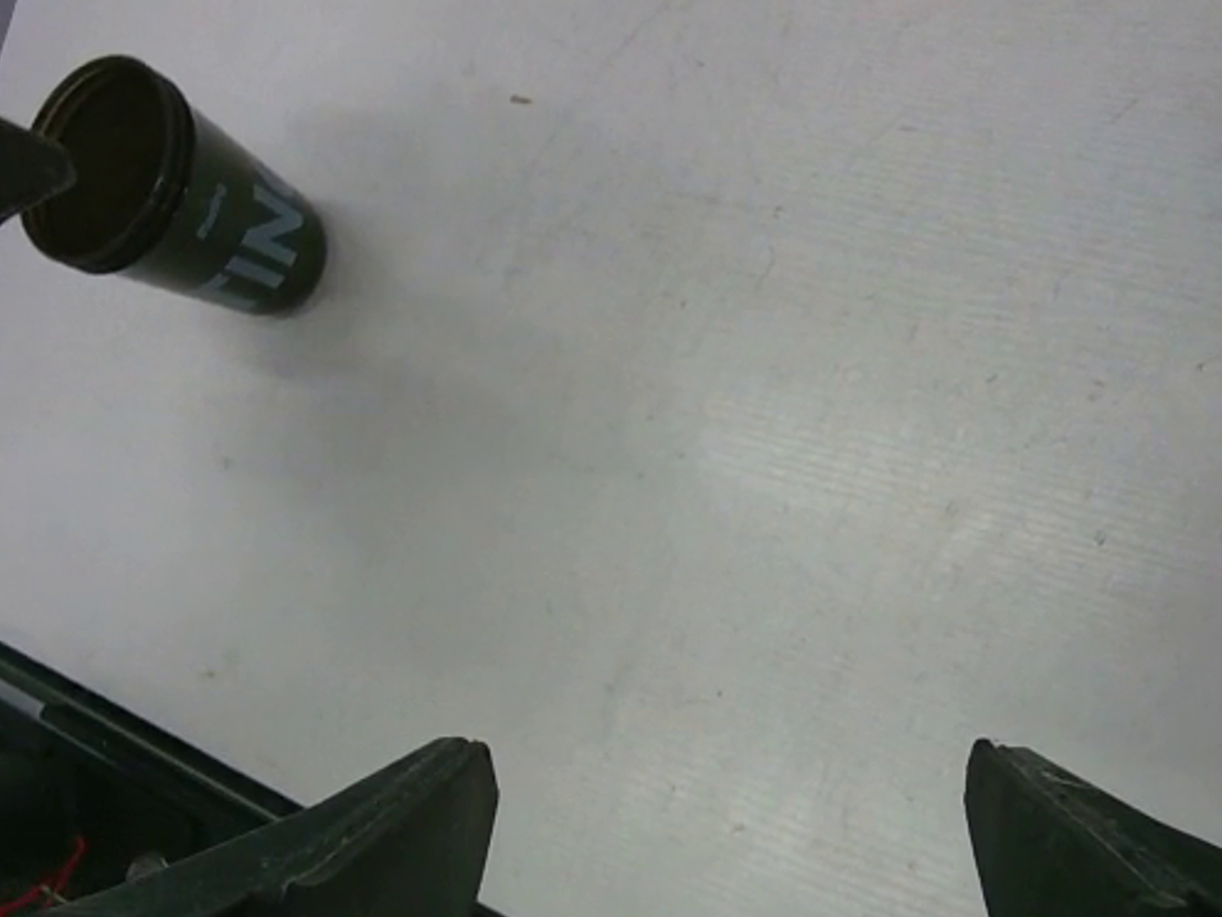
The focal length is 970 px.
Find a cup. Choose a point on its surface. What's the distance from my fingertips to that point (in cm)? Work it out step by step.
Where the fingertips would meet: at (712, 710), depth ≈ 14.9 cm
Cup: at (171, 208), depth ≈ 38.6 cm
Ahead = object depth - fingertip depth = 38.6 - 14.9 = 23.7 cm
Right of the fingertips ≈ -22.3 cm
Down from the fingertips ≈ -17.2 cm
Distance = sqrt(ahead^2 + right^2 + down^2) = sqrt(23.7^2 + (-22.3)^2 + (-17.2)^2) = 36.8 cm
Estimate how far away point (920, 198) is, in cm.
37.5
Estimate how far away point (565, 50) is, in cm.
44.1
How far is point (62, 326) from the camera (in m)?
0.546
